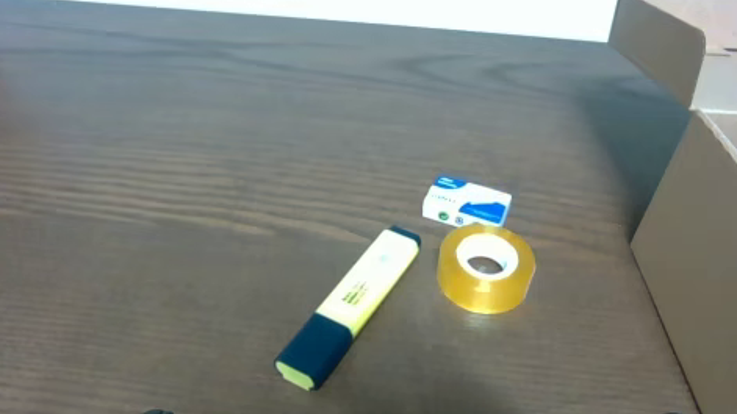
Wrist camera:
In reality, the yellow roll seen at [488, 292] is 5.2 centimeters wide.
In camera coordinates, the yellow roll seen at [488, 292] has a depth of 28.1 centimeters.
